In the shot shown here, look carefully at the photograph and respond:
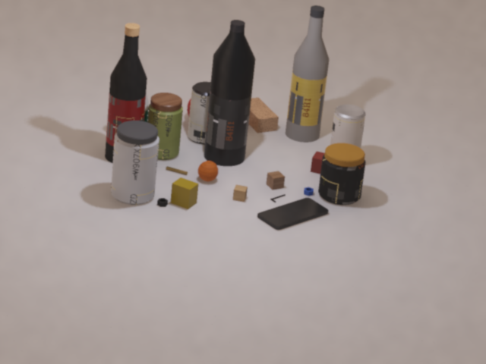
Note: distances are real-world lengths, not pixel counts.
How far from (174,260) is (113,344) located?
0.327 m

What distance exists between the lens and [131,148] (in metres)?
3.792

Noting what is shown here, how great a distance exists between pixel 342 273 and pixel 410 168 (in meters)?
0.498

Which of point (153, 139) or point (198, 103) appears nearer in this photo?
point (153, 139)

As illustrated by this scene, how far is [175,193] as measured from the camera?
3.863m

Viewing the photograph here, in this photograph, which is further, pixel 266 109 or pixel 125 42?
pixel 266 109

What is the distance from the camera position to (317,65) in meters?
4.096

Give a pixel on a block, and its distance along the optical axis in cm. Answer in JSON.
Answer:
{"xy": [240, 193], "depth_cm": 390.4}

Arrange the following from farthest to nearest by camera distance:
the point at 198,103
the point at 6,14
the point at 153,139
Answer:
the point at 6,14
the point at 198,103
the point at 153,139

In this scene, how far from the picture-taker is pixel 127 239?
3732 mm

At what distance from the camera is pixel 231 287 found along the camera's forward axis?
11.835 feet

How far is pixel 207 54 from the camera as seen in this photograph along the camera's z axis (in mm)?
4547

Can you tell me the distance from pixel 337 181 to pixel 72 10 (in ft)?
3.551

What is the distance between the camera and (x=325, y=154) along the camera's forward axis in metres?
3.920

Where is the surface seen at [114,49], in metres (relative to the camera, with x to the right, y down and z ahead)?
(-0.303, -0.312, 4.519)

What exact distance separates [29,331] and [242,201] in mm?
669

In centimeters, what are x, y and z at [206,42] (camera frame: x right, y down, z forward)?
(-8.7, -33.6, 461.0)

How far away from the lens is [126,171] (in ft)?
12.527
